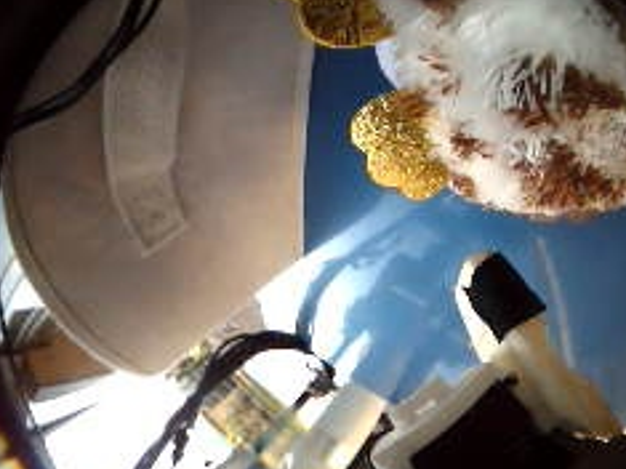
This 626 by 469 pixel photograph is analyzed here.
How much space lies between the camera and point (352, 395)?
0.914ft

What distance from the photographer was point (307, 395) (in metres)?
0.69

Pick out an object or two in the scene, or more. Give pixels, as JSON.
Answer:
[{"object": "grey fabric container", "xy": [153, 166]}]

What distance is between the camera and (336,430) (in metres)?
0.23

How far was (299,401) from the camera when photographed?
683 mm
